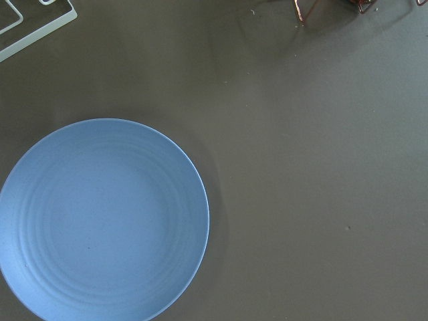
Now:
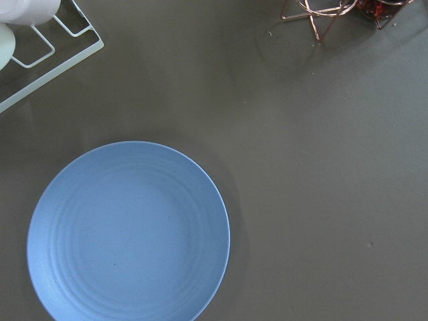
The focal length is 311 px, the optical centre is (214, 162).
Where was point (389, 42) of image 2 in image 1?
[371, 27]
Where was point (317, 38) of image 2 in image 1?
[301, 19]
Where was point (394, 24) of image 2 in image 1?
[376, 9]
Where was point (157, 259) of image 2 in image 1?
[134, 242]
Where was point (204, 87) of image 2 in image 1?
[184, 65]
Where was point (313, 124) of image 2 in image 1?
[294, 106]
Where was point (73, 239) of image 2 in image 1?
[44, 221]
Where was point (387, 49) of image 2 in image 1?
[369, 34]
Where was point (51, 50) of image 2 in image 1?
[19, 18]
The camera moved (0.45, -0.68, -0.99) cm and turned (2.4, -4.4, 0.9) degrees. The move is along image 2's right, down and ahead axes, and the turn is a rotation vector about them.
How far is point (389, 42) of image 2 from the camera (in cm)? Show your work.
Same point in image 1: (371, 27)
Lens distortion: small
Corrected for the turn = (371, 27) rotated by (-2.4, 4.4, -0.9) degrees = (397, 34)
Disparity in x = 397 − 389 = 8 px, too small to triangulate
Estimated depth ≈ 43.0 cm
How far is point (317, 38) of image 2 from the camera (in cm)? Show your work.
Same point in image 1: (301, 19)
Lens distortion: small
Corrected for the turn = (301, 19) rotated by (-2.4, 4.4, -0.9) degrees = (323, 30)
Disparity in y = 30 − 38 = -8 px, too small to triangulate
Estimated depth ≈ 42.7 cm
